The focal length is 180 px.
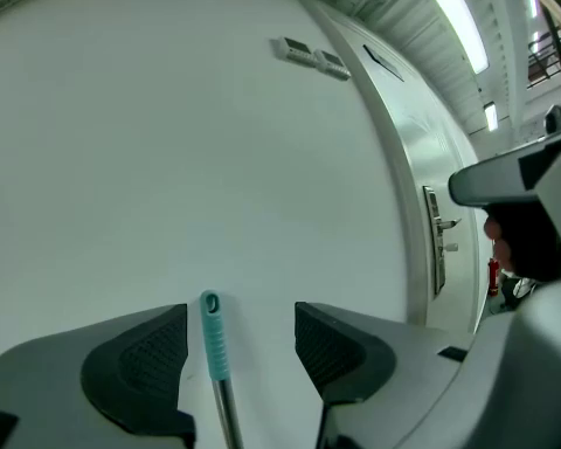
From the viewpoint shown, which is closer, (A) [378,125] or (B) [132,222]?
(B) [132,222]

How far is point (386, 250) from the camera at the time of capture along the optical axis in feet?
1.119

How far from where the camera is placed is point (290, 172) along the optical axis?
26.0 cm

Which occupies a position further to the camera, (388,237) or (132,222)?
(388,237)

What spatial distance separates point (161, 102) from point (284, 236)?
263 millimetres

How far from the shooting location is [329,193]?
289 mm

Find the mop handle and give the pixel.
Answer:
(210,344)

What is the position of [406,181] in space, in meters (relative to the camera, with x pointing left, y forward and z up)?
(-0.315, 0.401, 0.102)

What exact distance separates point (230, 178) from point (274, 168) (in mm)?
67

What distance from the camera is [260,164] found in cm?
23.9

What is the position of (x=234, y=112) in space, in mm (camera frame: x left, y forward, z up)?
(65, 233, 171)

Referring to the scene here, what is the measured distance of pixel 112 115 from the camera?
0.148 metres

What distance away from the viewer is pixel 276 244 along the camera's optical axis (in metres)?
0.231

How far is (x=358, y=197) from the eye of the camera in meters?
0.323

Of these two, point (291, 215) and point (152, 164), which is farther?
point (291, 215)

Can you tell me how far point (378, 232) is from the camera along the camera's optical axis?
1.102 feet
